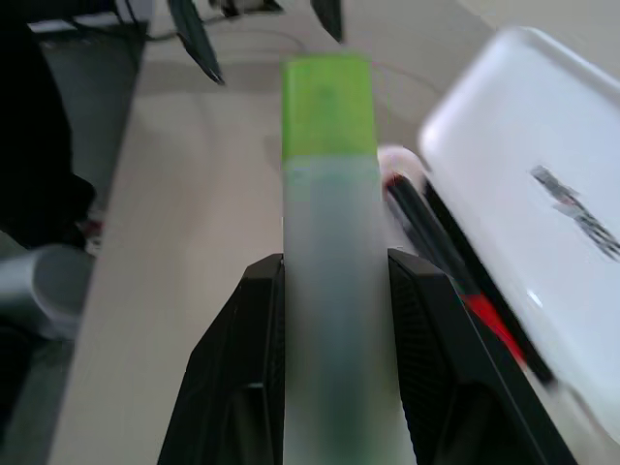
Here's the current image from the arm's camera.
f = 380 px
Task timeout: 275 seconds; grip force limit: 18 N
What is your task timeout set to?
275 seconds
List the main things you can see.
Green-topped translucent object, black gripper fingers, white tray, metallic pieces, black and red pen-like items, table, grey cylinder
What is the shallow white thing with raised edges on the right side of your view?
It is a white tray with a few small metallic pieces in it.
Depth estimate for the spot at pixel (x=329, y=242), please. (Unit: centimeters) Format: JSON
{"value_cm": 8.6}
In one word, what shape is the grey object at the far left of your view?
Cylindrical
